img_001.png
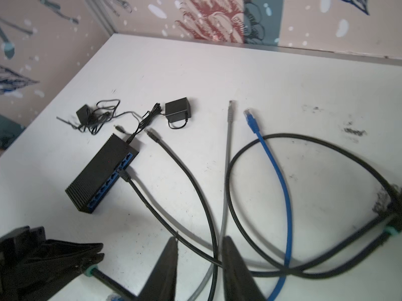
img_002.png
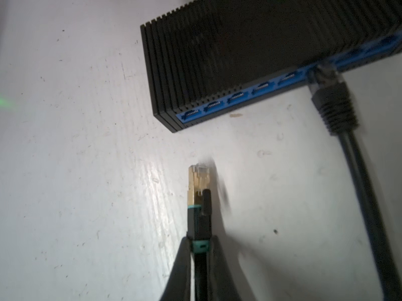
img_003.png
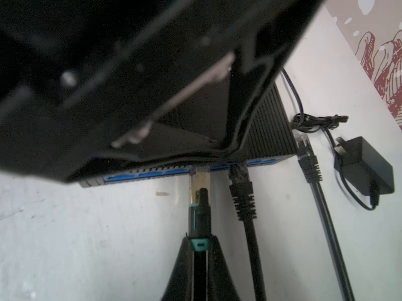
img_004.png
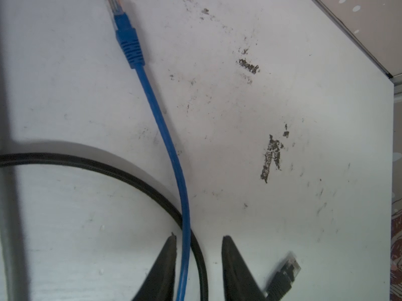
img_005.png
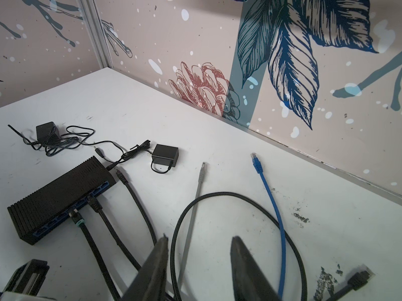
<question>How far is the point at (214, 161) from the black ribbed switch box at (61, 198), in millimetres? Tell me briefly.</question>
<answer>Best guess: 285 mm.</answer>
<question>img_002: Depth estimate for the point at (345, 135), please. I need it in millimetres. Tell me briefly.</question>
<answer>About 80 mm.</answer>
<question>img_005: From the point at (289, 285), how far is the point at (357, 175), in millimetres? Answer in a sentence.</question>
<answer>It comes to 306 mm.</answer>
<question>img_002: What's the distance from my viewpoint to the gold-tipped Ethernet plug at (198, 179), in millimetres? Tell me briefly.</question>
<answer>Roughly 98 mm from the viewpoint.</answer>
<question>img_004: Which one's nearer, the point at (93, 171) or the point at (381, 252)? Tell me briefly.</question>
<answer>The point at (93, 171), by the look of it.</answer>
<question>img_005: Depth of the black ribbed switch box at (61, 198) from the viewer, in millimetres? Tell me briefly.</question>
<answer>Estimated at 281 mm.</answer>
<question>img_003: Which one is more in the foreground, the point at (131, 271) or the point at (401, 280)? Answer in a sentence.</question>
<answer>It's the point at (131, 271).</answer>
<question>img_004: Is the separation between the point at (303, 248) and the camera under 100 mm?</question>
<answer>No</answer>
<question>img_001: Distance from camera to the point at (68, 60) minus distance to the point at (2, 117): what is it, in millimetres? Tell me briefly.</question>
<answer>87 mm, approximately.</answer>
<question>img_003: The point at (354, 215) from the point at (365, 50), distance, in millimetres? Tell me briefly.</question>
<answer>Roughly 352 mm.</answer>
